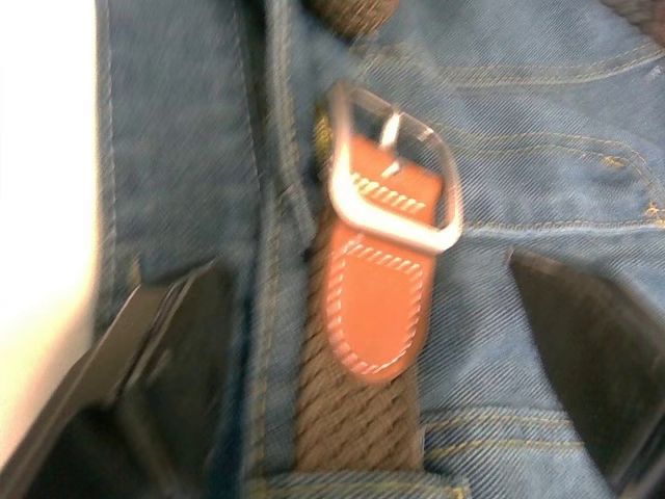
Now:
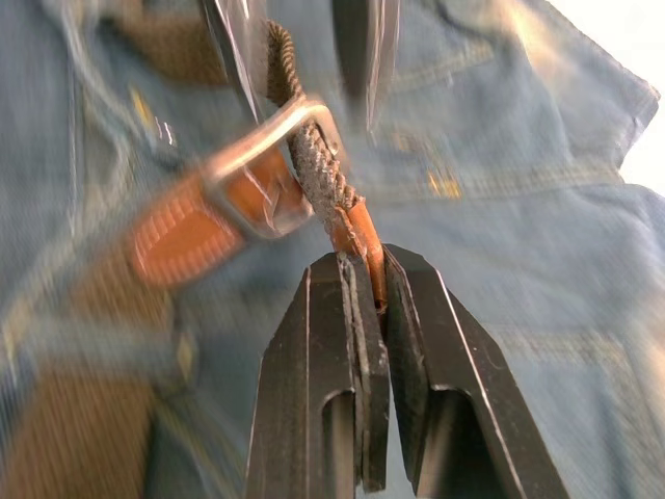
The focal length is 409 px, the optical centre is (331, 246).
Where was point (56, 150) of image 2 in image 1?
[241, 220]
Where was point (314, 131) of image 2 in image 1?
moved
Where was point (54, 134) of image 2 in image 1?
[233, 192]
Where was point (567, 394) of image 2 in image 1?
out of view
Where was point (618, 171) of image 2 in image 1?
out of view
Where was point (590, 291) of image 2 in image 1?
out of view
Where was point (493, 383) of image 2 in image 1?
on the gripper
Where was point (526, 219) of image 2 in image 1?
out of view
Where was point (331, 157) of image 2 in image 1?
moved
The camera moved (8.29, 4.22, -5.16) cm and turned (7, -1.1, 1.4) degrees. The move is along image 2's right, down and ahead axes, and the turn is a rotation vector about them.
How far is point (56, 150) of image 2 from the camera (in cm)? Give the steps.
In image 1: (241, 220)
Lens distortion: small
With the camera's turn undone = (241, 220) rotated by (-7, 1.1, -1.4) degrees = (249, 272)
Parallax in x = 249 − 56 = 193 px
Pixels from centre = 249 − 331 = -82 px
Depth = (focal length × move right − pixels from centre × move ahead) ÷ parallax = (409 × 8.29 − (-82) × (-5.16)) ÷ 193 = (3390.61 − 423.12) ÷ 193 = 2967.49 ÷ 193 = 15.4 cm
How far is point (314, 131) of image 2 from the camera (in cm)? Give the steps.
In image 1: it moved, so can't triangulate
Depth by eye ≈ 10.8 cm
